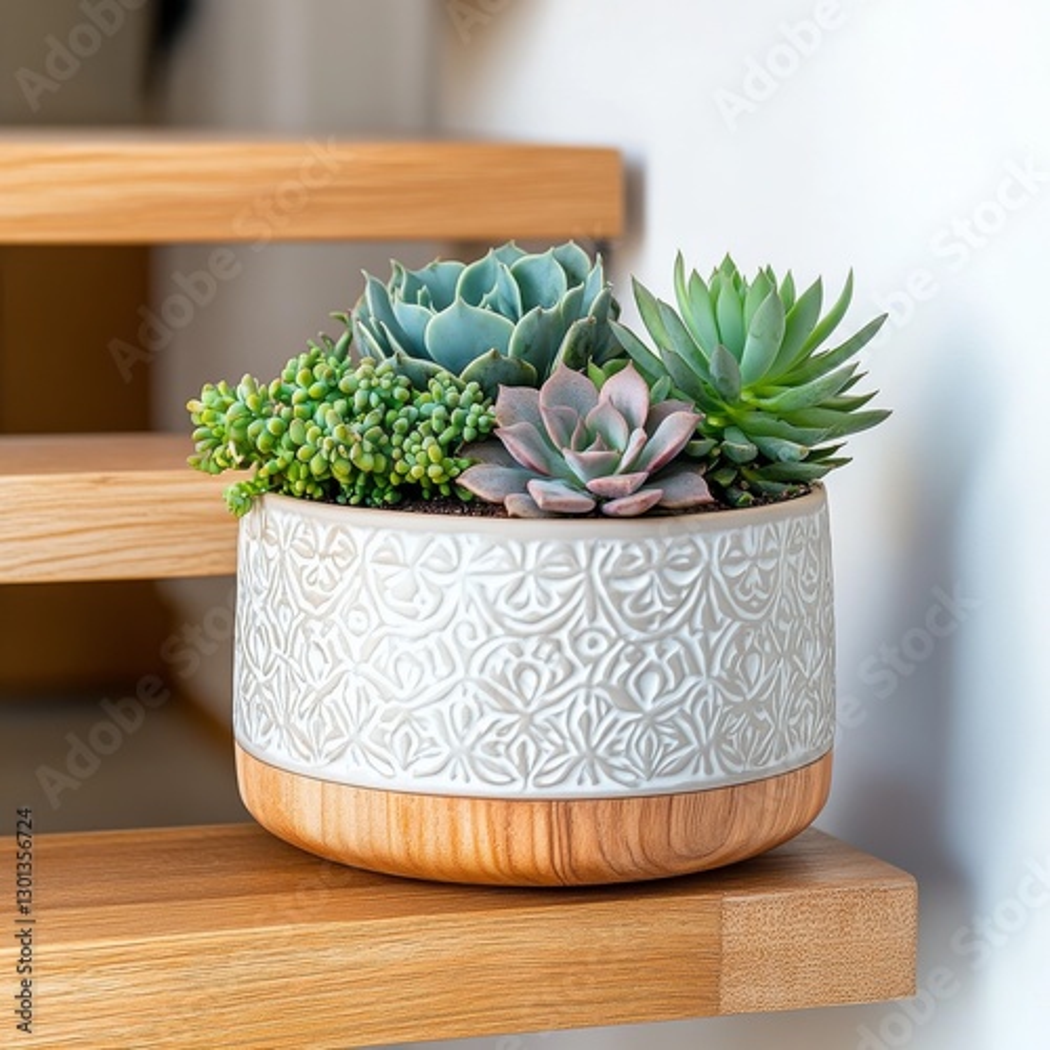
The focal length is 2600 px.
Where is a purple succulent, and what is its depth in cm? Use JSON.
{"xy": [586, 450], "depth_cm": 78.6}
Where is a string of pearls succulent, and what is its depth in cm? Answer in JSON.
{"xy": [339, 431], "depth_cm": 79.4}
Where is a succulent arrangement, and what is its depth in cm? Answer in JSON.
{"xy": [549, 395], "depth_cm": 79.3}
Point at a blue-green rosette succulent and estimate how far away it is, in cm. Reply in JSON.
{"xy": [490, 318], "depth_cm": 82.3}
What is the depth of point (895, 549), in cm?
93.0
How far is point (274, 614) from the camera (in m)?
0.834
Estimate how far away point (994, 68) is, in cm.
85.1
